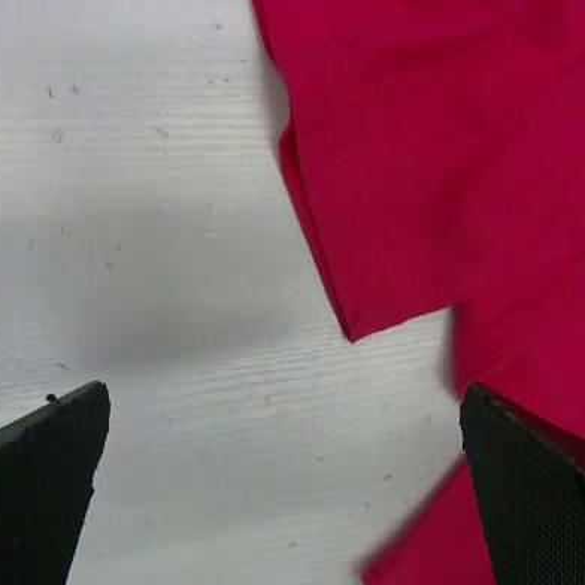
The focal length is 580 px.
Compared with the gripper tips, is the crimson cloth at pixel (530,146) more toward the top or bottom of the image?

top

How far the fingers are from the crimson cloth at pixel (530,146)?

approx. 6.1 in

